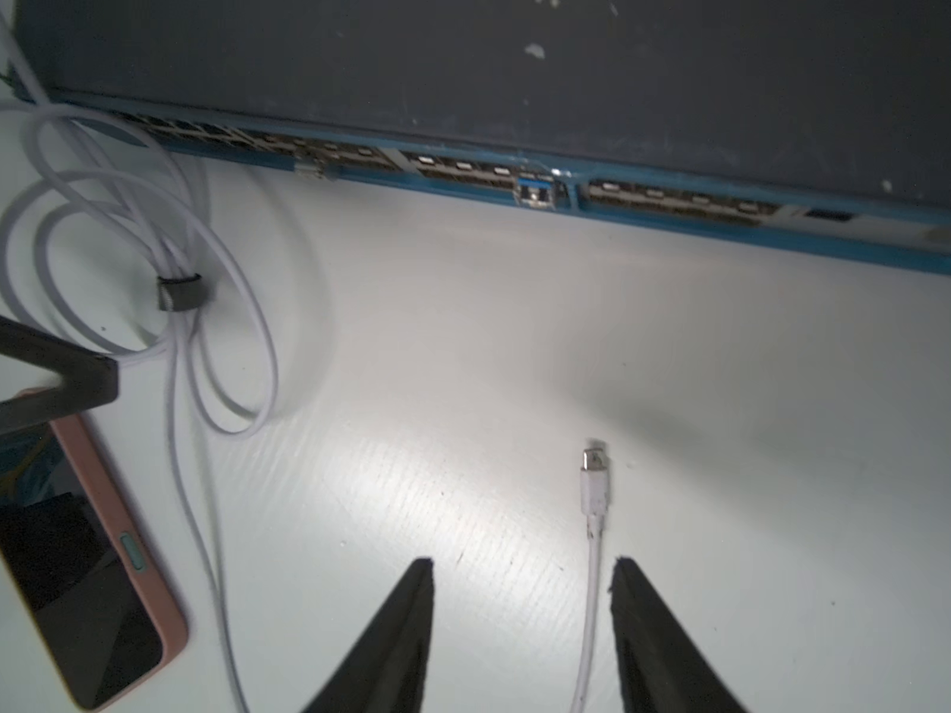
Is the phone higher or lower than the gripper's aim point in the wrist camera, and by what distance?
That's 11 cm down, gripper frame.
Quick one: is the phone leftward of the tool tip?
yes
How far should the end effector advance along its axis to be level with the phone?
Estimated 6 cm.
